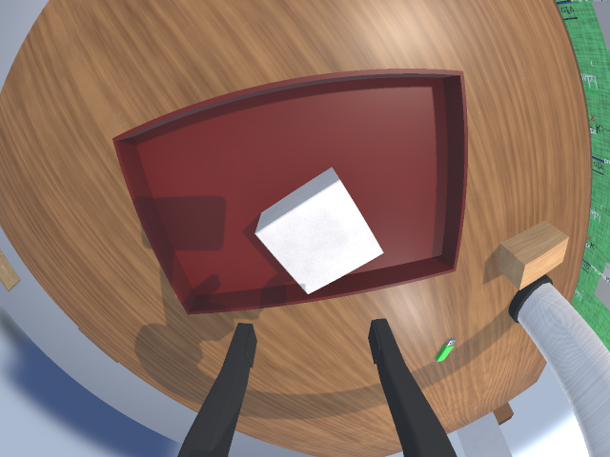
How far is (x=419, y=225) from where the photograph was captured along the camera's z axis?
209 millimetres

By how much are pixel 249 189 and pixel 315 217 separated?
0.063 meters

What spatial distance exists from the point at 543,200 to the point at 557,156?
0.058 meters

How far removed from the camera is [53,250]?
0.212 metres

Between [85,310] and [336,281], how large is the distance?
0.371m

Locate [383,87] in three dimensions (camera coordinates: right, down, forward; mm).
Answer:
(58, -104, 157)

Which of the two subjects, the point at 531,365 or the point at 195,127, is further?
the point at 531,365

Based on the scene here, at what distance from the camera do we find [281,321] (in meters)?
0.259

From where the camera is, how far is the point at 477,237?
0.221 meters

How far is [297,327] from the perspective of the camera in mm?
265

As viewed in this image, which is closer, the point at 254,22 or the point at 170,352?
the point at 254,22

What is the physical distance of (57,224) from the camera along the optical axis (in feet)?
0.644

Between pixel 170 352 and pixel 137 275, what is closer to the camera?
pixel 137 275

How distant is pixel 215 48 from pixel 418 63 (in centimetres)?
15.4

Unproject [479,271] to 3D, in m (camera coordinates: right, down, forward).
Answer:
(0.207, 0.051, 0.243)

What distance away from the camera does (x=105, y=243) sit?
0.688 ft

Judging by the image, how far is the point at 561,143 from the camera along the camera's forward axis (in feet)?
0.559

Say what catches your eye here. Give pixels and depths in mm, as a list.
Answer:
- block (532, 253): 190 mm
- tray (282, 149): 177 mm
- box (317, 232): 165 mm
- plug (445, 349): 295 mm
